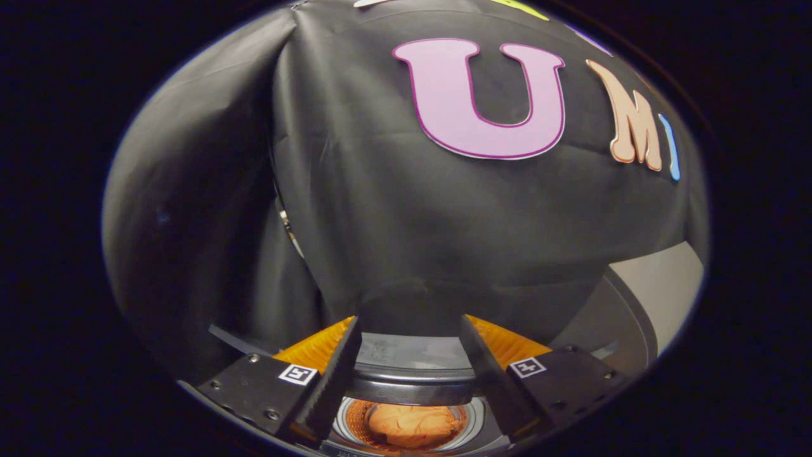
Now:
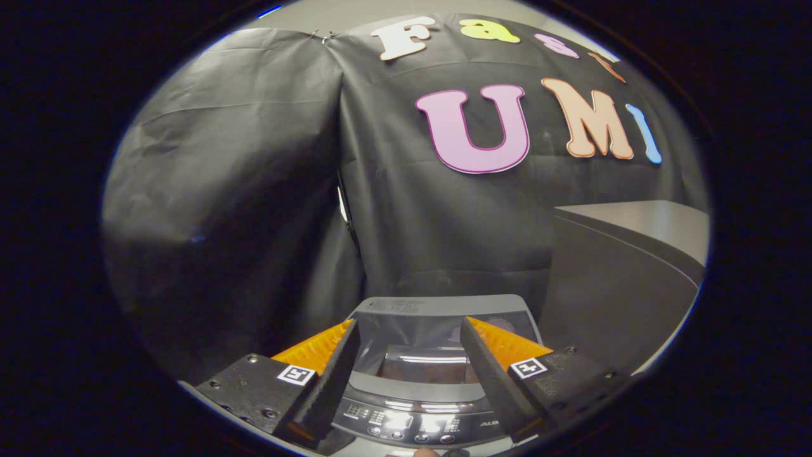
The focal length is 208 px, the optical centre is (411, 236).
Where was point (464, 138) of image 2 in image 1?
[467, 104]
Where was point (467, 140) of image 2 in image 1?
[471, 108]
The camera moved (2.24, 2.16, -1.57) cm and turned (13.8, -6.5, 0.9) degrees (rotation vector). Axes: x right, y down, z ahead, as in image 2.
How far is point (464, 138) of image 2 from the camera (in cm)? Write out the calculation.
Match in image 1: (467, 104)
Lens distortion: too large to triangulate
Depth ≈ 31.9 cm
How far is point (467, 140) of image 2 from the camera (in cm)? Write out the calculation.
Match in image 1: (471, 108)
Lens distortion: too large to triangulate
Depth ≈ 31.9 cm
